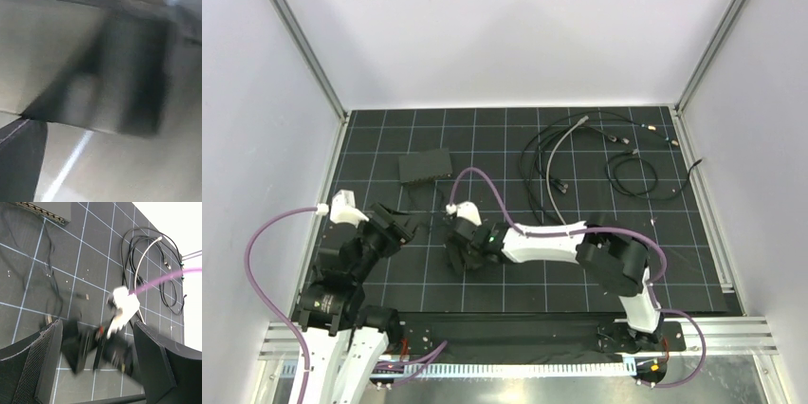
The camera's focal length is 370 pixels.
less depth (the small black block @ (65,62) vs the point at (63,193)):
the small black block @ (65,62)
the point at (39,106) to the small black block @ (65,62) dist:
19 mm
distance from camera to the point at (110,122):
127 mm
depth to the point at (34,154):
141 mm
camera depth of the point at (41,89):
127 mm
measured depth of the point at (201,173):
160 mm
